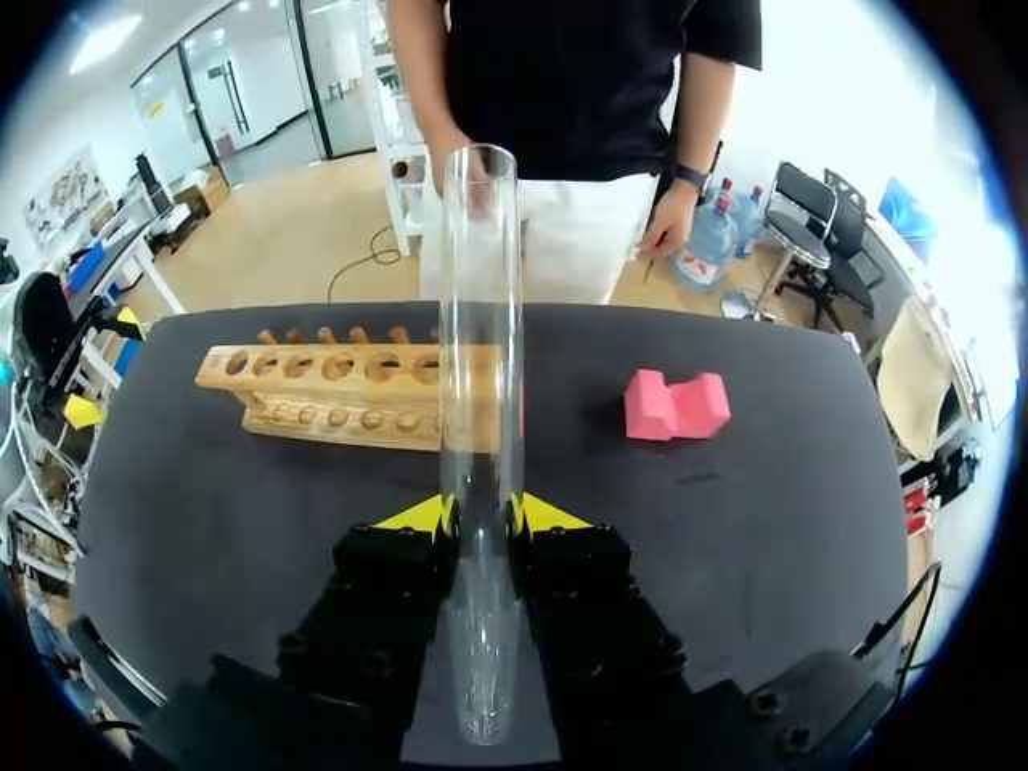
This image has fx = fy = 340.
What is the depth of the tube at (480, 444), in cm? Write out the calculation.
Physical size ≈ 2.3 cm
Endpoints: (442, 444), (522, 444)
Apparent size = 522 − 442 = 80 px
Distance = focal length × physical size ÷ apparent size = 340 × 2.3 ÷ 80 = 9.8 cm
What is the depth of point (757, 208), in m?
1.294
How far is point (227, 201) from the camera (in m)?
2.421
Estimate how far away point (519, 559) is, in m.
0.086
